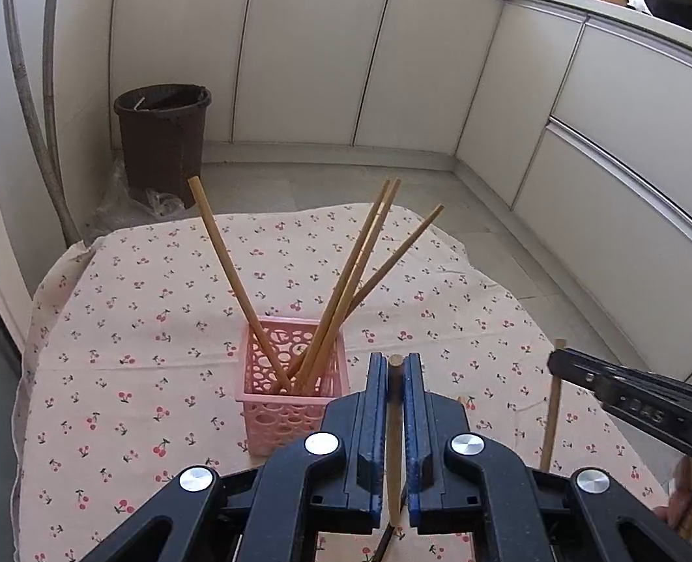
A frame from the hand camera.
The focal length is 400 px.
Looking at this photo, is point (572,78) farther from the camera than point (458,264)? True or false?
True
Depth to point (326,240), please. (Unit: mm)
560 mm
Could you tell me how far apart point (313,471) and point (572,78) really are? (Unit: mm)
1132 mm
Find the depth of point (313,471). (Unit: mm)
74 mm
Point (578,463) is how far from the camera? (Unit: mm)
339 mm
Estimate depth: point (509,198). (Unit: mm)
1167 mm
